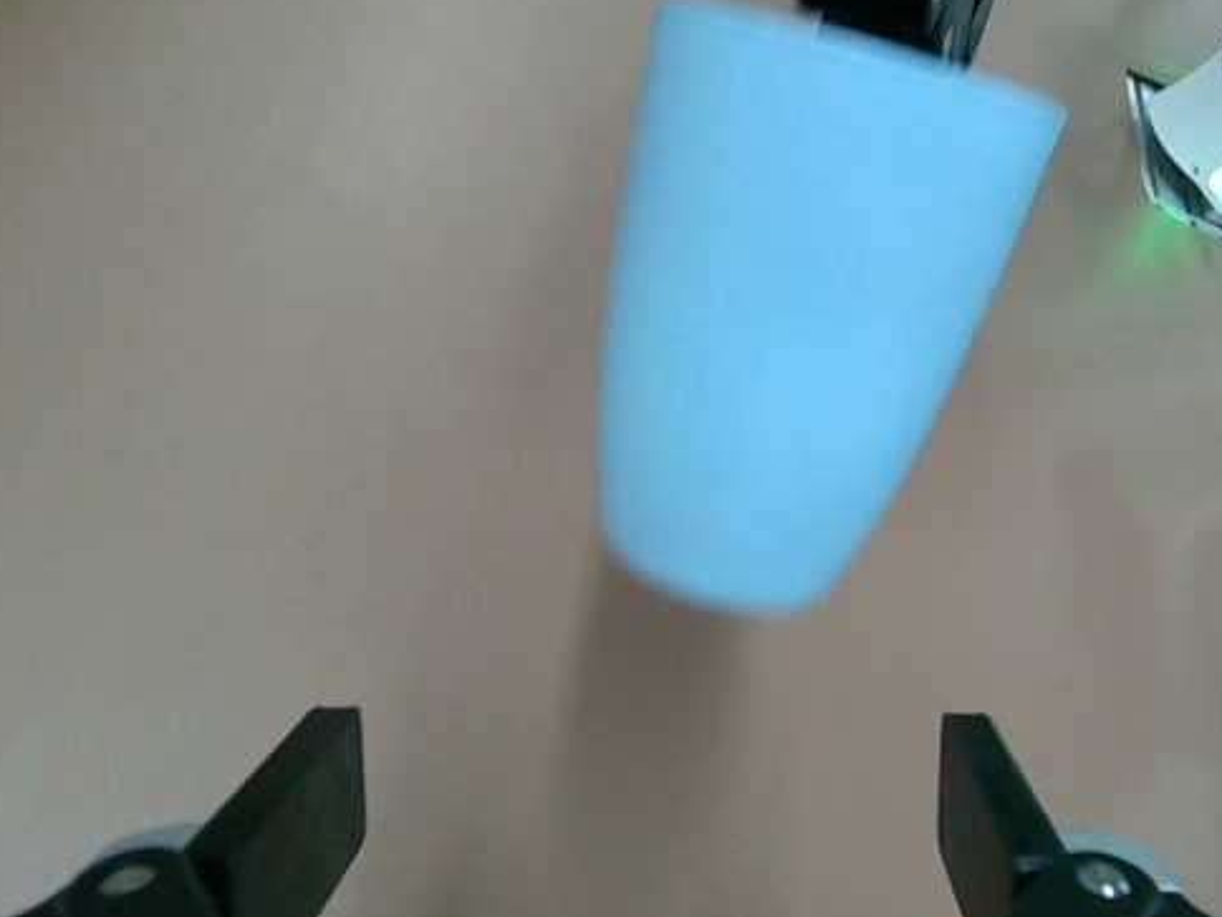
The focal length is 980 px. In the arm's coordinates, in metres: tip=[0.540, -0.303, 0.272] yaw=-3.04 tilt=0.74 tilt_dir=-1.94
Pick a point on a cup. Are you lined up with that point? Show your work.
Cup: at (799, 339)
Spot straight below the gripper: (431, 870)
Gap right in the picture: about 0.017 m
Gap up in the picture: about 0.065 m
Picture right, in the arm's axes = (cos(yaw), sin(yaw)) = (cos(-3.04), sin(-3.04)) = (-0.995, -0.101)
Picture up, in the arm's axes = (-sin(yaw), cos(yaw)) = (0.101, -0.995)
Move = gap right * picture right + gap up * picture up = 0.017 * (-0.995, -0.101) + 0.065 * (0.101, -0.995) = (-0.010, -0.066) m
Goal = tip + move = (0.540, -0.303) + (-0.010, -0.066) = (0.530, -0.369) m
Length of the move = sqrt((-0.010)^2 + (-0.066)^2) = 0.067 m
Lined up (within 0.02 m)? 0.067 >= 0.02, so no
